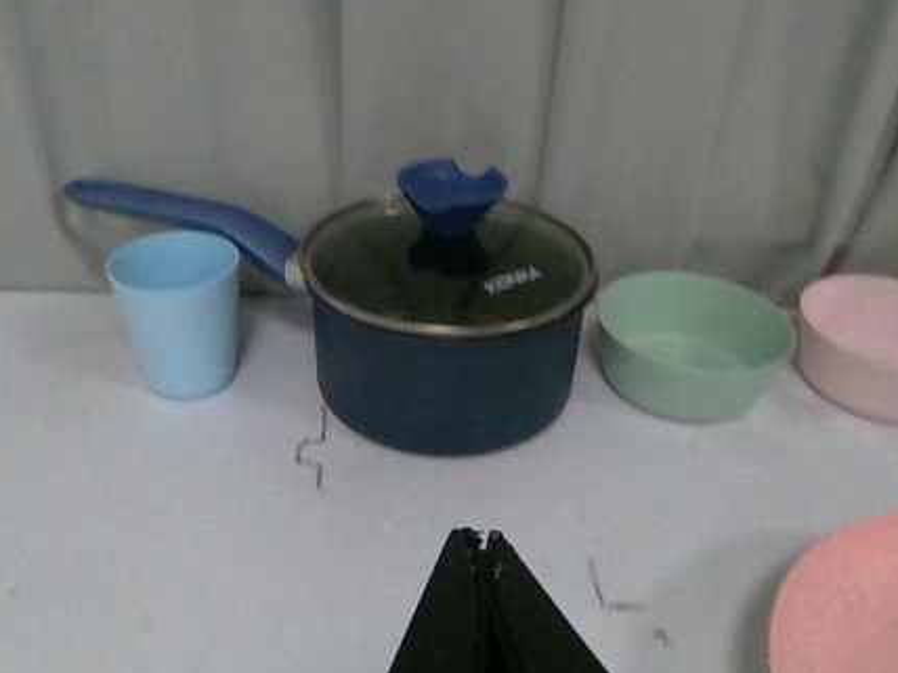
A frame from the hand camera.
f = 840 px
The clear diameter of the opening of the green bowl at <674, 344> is 110 mm.
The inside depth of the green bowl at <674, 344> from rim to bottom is 40 mm.
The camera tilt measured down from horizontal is 32°.
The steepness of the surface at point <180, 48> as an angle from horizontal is 85°.
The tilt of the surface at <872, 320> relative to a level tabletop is 56°.
